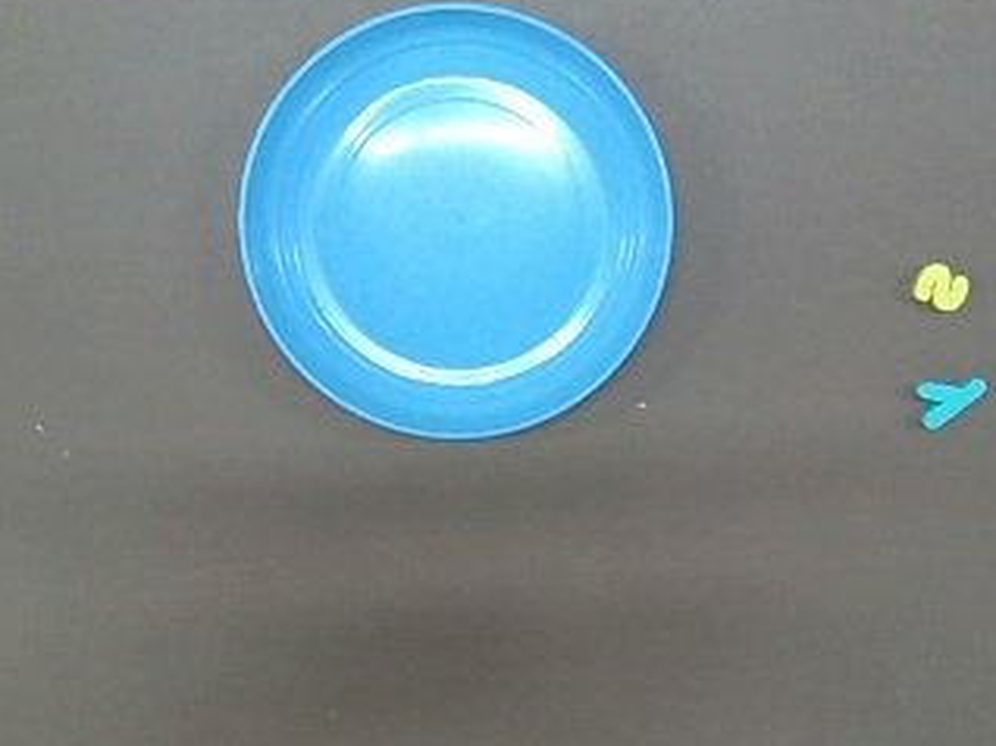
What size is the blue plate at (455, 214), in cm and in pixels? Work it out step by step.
True span ~ 19.7 cm
Edges: (304, 373), (610, 67)
Apparent span = sqrt((610 - 304)**2 + (373 - 67)**2) = 433 px
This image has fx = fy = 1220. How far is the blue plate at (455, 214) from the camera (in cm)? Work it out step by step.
Distance = focal length * true span / apparent span = 1220 * 19.7 / 433 = 55.5 cm
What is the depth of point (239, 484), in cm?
59.2
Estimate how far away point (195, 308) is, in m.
0.581
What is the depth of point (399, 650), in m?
0.603
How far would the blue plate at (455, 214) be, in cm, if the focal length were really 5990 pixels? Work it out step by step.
Distance = focal length * true span / apparent span = 5990 * 19.7 / 433 = 272.5 cm
